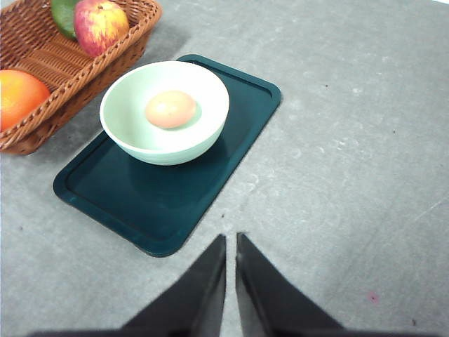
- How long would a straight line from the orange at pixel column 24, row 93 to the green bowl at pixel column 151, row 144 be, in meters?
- Somewhere around 0.143 m.
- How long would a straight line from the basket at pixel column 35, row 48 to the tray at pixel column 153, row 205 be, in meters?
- Somewhere around 0.333 m.
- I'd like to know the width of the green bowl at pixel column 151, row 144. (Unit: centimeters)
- Close to 13.1 cm.
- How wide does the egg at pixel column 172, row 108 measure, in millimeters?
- Close to 59 mm.
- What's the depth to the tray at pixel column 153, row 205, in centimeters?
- It's roughly 33.6 cm from the lens.
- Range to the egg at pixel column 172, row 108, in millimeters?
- Maybe 371 mm.
